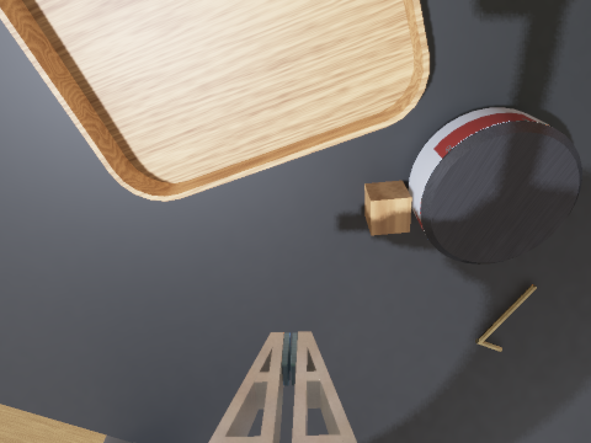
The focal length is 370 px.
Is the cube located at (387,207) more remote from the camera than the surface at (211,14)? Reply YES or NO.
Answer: YES
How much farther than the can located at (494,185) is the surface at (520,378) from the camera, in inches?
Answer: about 5.2in
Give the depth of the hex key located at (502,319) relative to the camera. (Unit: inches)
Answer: about 10.7in
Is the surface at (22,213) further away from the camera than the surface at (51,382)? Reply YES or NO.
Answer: NO
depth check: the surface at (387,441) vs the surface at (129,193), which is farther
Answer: the surface at (387,441)
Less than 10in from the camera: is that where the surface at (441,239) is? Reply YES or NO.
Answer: YES
